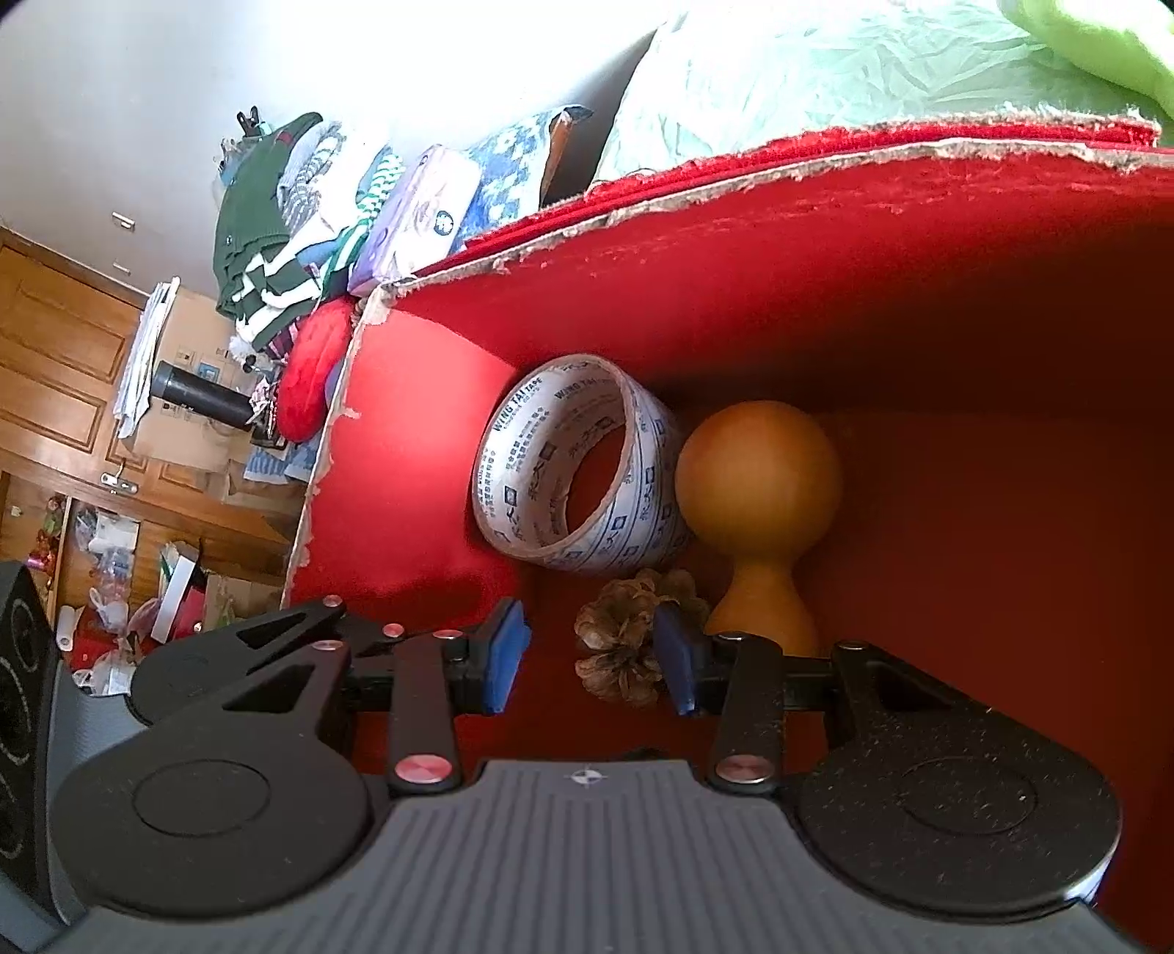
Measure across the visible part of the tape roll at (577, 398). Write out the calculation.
Physical span ≈ 8.5 cm
Opposite edges: (570, 355), (583, 571)
Apparent span = √((583 - 570)² + (571 - 355)²) = 216 px
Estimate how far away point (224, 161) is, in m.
0.683
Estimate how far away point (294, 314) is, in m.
0.560
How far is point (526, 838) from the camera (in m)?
0.045
